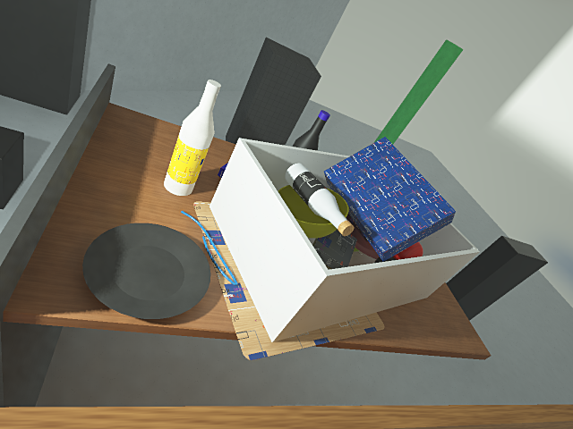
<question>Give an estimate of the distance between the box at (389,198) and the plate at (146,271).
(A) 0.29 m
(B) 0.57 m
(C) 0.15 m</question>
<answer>B</answer>
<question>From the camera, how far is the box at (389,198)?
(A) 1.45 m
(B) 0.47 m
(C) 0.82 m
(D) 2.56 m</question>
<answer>C</answer>
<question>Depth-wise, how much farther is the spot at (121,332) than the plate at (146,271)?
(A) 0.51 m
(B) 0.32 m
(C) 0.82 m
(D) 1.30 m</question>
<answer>C</answer>
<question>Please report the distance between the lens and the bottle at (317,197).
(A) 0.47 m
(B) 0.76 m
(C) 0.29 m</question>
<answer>B</answer>
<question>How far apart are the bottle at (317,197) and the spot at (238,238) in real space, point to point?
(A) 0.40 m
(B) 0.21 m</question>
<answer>B</answer>
